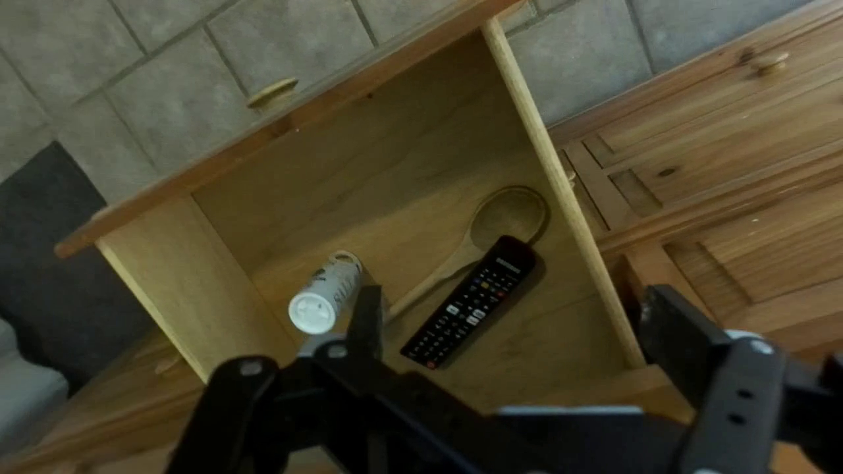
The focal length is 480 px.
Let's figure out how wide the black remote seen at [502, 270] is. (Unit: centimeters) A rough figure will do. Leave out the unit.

4

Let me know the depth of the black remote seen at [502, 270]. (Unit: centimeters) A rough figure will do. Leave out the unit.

45

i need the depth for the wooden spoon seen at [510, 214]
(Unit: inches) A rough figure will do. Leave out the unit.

17

